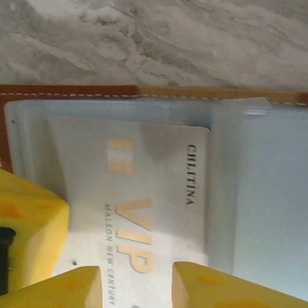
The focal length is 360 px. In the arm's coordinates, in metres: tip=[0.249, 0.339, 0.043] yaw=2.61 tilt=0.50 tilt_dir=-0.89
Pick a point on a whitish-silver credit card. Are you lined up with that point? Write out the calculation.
Whitish-silver credit card: at (141, 181)
Going straight down, the gripper lands at: (167, 241)
Gap right in the image: about -0.008 m
Gap up in the image: about 0.019 m
Image right, in the arm's axes = (cos(yaw), sin(yaw)) = (cos(2.61), sin(2.61)) = (-0.862, 0.507)
Image up, in the arm's axes = (-sin(yaw), cos(yaw)) = (-0.507, -0.862)
Move = gap right * image right + gap up * image up = -0.008 * (-0.862, 0.507) + 0.019 * (-0.507, -0.862) = (-0.003, -0.020) m
Target = tip + move = (0.249, 0.339) + (-0.003, -0.020) = (0.246, 0.319) m
Distance to move = sqrt((-0.003)^2 + (-0.020)^2) = 0.02022 m
Lined up (within 0.02 m)? 0.02022 >= 0.02, so no
